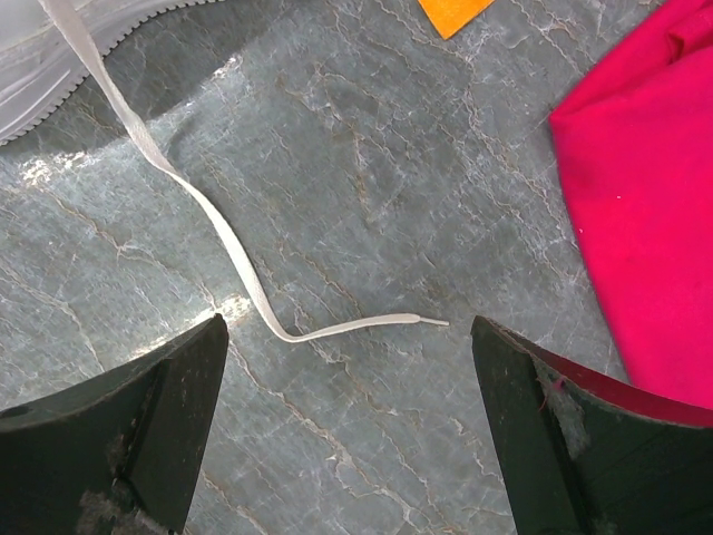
[request] Are both of these false from the camera's view: 'the shoe at (40, 71) is right of the gripper' and 'the gripper is left of the shoe at (40, 71)'?
[reply] yes
[request] Would you be wrong to say the shoe at (40, 71) is in neither the centre nor the right of the picture?
[reply] no
